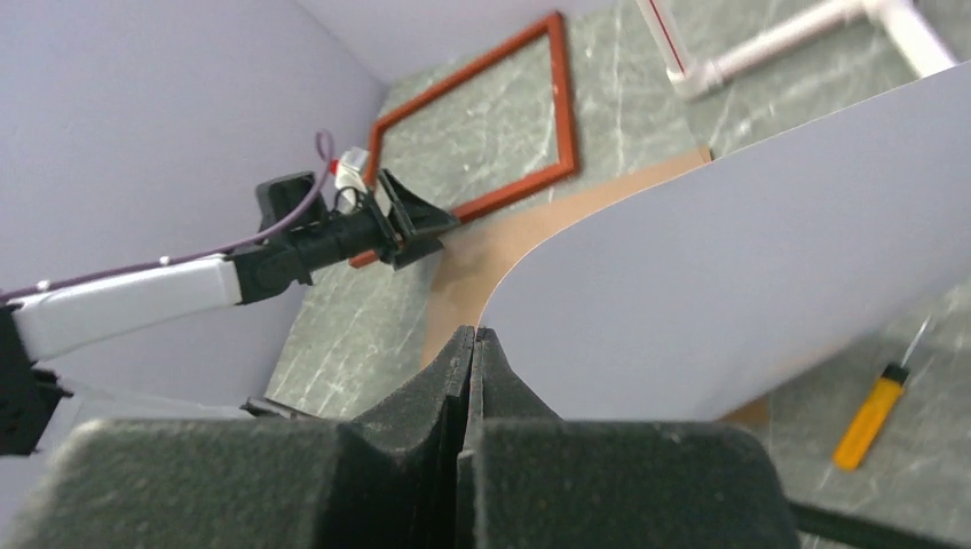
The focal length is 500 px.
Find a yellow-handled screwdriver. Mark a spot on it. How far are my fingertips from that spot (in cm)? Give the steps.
Where the fingertips would meet: at (475, 334), depth ≈ 14.9 cm
Yellow-handled screwdriver: at (887, 388), depth ≈ 36.6 cm
Ahead = object depth − fingertip depth = 36.6 − 14.9 = 21.7 cm
Right of the fingertips ≈ 29.9 cm
Down from the fingertips ≈ 6.8 cm
Straight-line distance = √(ahead² + right² + down²) = √(21.7² + 29.9² + 6.8²) = 37.6 cm
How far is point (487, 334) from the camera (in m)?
0.131
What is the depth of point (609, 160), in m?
0.631
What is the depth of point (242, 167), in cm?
86.7
